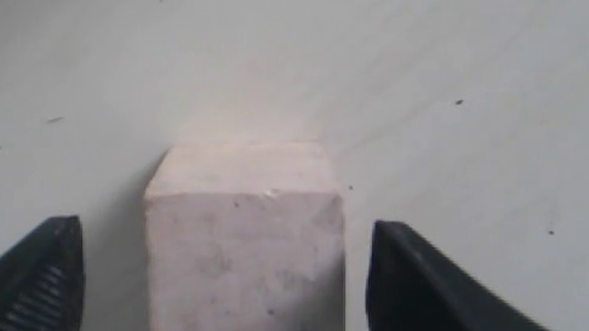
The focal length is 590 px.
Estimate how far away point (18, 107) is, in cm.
15.7
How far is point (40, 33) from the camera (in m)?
0.153
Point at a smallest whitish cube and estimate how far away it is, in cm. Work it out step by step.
Position in the image: (246, 264)
Opposite edges: (148, 257), (344, 257)
Apparent span = 344 - 148 = 196 px
Real span ≈ 3.9 cm
Depth = focal length · real span / apparent span = 590 · 3.9 / 196 = 11.7 cm
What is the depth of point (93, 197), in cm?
16.0
